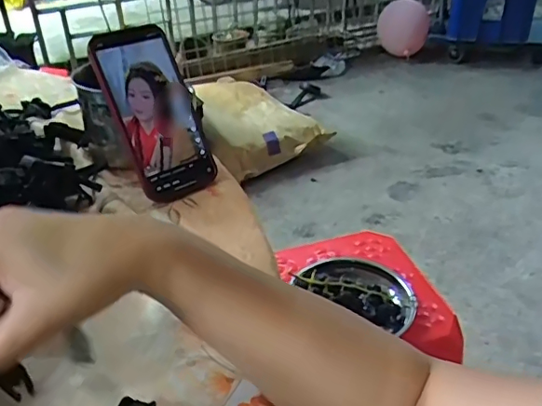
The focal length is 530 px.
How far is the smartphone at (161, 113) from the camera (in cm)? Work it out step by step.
Edges: (122, 29), (192, 193)
Physical size across the line of sight ≈ 16.7 cm
Size in the image = √((192 - 122)² + (193 - 29)²) = 178 px
Distance from the camera = focal length × physical size / size in the image = 530 × 16.7 / 178 = 49.7 cm
